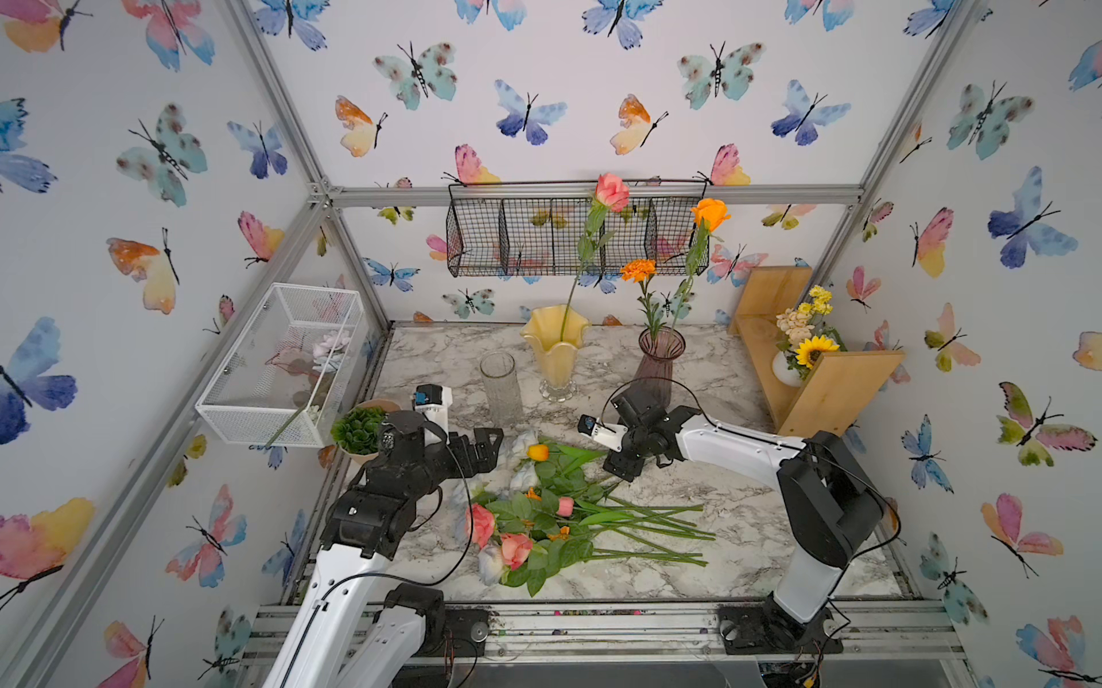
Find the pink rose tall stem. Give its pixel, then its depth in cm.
(613, 194), 81.2 cm
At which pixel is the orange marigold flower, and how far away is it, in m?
(639, 270), 0.843 m
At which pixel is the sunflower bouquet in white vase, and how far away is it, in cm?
(802, 343), 83.7 cm
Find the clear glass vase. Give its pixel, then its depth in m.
(498, 368), 0.951 m
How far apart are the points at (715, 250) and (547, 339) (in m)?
0.488
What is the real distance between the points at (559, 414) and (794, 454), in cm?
61.1
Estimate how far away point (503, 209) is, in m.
0.963
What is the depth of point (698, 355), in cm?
116.9
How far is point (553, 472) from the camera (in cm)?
91.7
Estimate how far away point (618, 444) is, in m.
0.828
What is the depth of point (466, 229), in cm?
99.8
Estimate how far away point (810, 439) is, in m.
0.521
